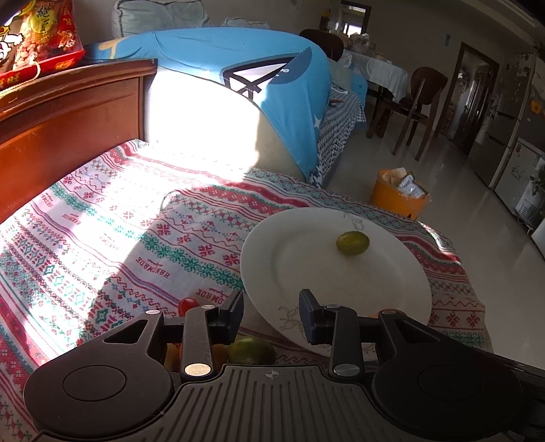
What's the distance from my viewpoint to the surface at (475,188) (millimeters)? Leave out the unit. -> 1995
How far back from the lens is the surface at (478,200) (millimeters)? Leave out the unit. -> 1734
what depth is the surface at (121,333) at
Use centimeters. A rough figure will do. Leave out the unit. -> 7
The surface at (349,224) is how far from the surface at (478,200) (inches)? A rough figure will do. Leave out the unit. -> 90
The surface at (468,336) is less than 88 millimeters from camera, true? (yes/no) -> No.
